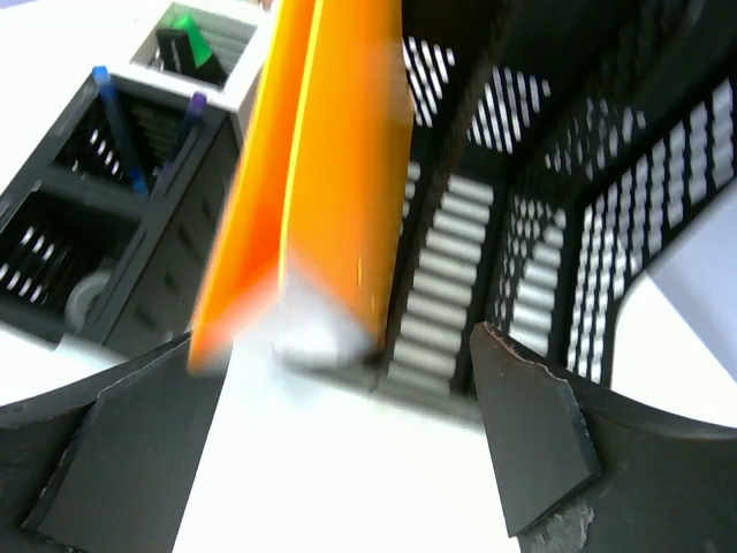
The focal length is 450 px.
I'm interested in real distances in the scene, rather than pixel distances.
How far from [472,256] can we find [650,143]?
0.178 meters

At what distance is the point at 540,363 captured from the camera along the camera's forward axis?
0.106m

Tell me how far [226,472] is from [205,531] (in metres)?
0.043

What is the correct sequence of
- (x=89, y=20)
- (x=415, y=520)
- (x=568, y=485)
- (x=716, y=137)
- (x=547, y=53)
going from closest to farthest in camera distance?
(x=568, y=485) → (x=716, y=137) → (x=547, y=53) → (x=415, y=520) → (x=89, y=20)

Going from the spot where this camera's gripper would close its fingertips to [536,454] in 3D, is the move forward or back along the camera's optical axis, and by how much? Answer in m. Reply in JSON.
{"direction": "back", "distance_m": 0.055}

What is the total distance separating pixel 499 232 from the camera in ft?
1.531

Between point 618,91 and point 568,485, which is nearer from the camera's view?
point 568,485

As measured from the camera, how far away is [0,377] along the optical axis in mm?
365

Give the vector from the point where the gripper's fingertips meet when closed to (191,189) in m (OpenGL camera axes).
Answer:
(-0.117, 0.082, -0.163)

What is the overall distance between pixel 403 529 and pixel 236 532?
0.131m

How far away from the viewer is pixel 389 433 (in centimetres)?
38.5

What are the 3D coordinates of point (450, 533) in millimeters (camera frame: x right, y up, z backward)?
(66, -203, -362)

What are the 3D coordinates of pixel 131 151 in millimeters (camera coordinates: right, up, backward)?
(-187, 104, -353)

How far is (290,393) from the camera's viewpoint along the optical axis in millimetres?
388

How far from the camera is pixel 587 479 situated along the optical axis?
7.2cm

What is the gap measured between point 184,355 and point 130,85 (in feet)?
0.971

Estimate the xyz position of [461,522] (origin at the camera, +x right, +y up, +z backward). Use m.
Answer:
(0.076, -0.196, -0.366)

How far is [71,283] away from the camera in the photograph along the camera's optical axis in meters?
0.358

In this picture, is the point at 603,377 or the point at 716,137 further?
the point at 603,377

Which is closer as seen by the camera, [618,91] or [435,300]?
[618,91]

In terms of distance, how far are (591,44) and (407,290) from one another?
241 mm

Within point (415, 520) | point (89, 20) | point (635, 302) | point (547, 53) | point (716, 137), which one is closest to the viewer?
point (716, 137)

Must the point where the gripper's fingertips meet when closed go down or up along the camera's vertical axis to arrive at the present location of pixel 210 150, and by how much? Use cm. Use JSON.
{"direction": "up", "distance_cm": 11.1}

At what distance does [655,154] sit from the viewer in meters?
0.366

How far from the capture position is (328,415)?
38.5 centimetres

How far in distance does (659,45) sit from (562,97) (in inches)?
2.88

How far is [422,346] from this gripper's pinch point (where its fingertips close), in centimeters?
27.4
